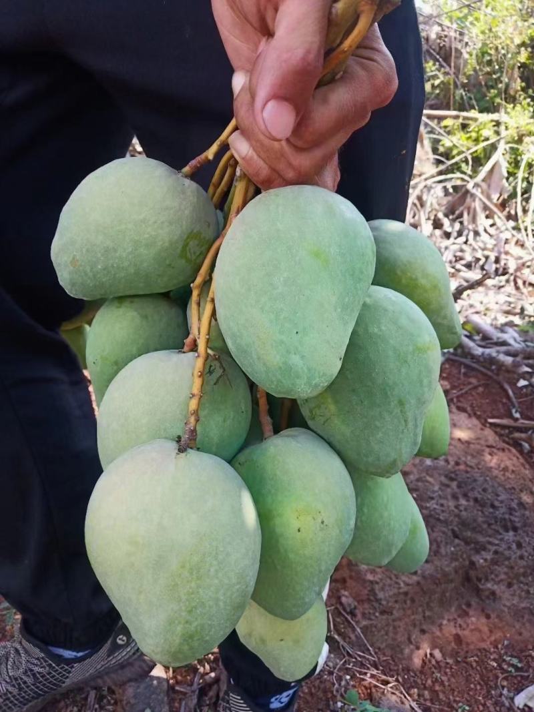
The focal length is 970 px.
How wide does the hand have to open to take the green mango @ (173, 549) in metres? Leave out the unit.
0.077

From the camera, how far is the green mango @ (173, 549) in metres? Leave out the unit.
0.429

